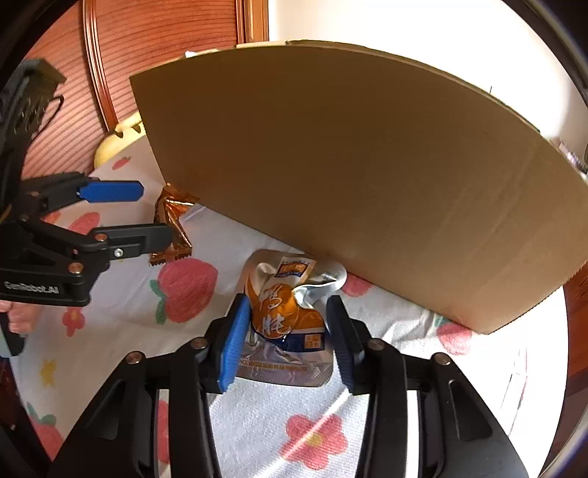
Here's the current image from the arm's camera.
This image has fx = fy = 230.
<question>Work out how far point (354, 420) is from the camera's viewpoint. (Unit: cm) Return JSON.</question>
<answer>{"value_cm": 6.9}</answer>
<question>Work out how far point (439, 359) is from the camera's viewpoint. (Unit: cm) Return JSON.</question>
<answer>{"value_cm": 5.9}</answer>
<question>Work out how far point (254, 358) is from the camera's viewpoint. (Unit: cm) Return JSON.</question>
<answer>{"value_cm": 8.6}</answer>
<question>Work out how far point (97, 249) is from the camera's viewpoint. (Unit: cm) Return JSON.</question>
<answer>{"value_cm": 7.1}</answer>
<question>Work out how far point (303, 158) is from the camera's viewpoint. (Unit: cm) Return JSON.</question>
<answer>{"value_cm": 7.8}</answer>
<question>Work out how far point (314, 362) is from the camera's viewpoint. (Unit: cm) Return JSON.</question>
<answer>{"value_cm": 8.5}</answer>
